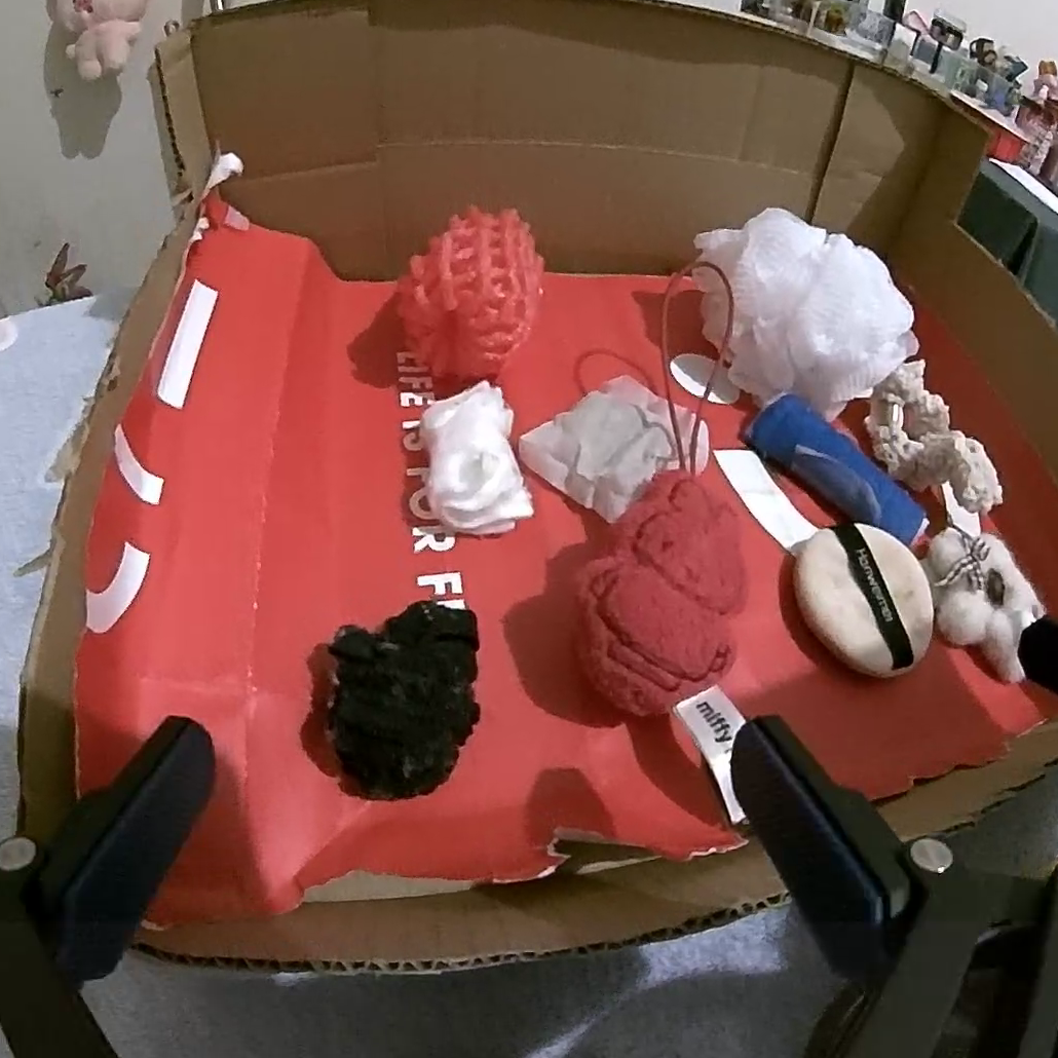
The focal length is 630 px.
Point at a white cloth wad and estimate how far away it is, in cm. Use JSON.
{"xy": [475, 456], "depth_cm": 18.4}
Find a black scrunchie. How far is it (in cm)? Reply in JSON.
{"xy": [402, 702], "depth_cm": 13.2}
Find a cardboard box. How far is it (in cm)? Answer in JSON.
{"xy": [571, 96], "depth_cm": 20.6}
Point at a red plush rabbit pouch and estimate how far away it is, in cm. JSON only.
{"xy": [659, 608], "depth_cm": 14.2}
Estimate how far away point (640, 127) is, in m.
0.22
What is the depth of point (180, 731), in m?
0.10
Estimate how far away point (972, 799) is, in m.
0.11
